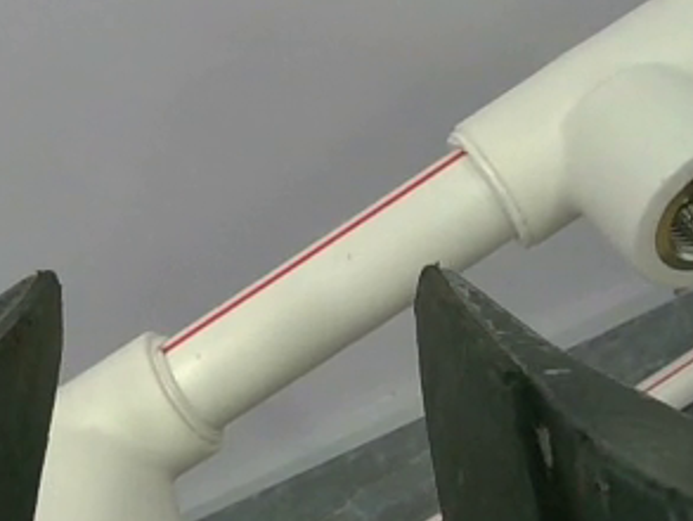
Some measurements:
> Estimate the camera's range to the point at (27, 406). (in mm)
About 125 millimetres
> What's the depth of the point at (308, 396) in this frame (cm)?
About 69.0 centimetres
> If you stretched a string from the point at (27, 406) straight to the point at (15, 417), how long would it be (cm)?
About 0.6 centimetres
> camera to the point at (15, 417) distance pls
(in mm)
About 119 millimetres
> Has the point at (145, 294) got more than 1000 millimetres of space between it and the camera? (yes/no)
No
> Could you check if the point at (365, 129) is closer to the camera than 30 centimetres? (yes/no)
No
